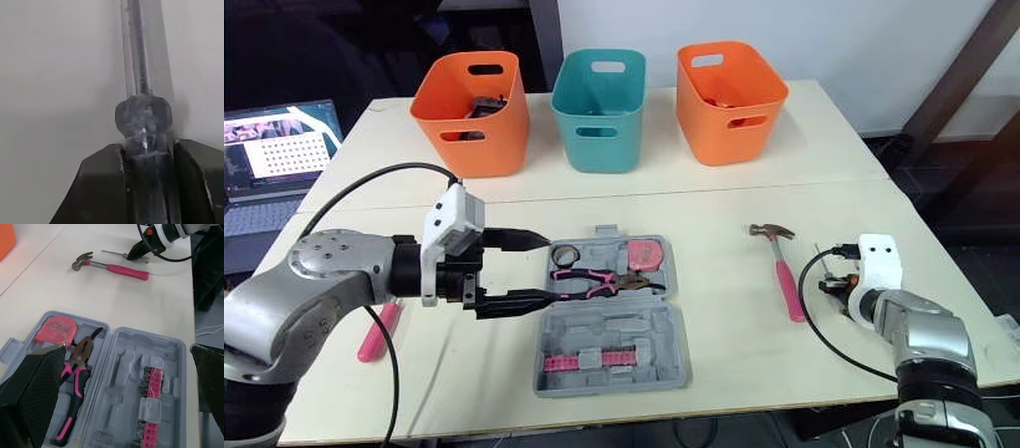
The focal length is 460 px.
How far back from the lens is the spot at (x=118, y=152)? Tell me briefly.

9.1 cm, roughly.

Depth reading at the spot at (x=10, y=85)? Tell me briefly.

Roughly 10.6 cm.

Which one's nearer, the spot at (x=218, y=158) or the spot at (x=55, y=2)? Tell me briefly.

The spot at (x=218, y=158).

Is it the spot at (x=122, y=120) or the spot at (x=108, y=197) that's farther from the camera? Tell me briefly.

The spot at (x=122, y=120) is further away.

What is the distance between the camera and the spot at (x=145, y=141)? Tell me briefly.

It's about 9.3 cm away.

